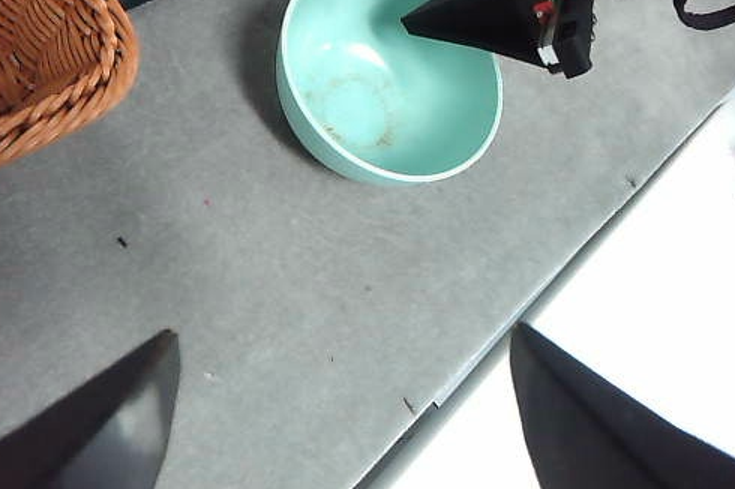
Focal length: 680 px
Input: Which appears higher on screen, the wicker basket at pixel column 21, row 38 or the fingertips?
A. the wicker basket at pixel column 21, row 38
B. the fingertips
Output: A
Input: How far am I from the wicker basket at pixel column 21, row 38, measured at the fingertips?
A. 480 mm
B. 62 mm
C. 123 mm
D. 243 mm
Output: D
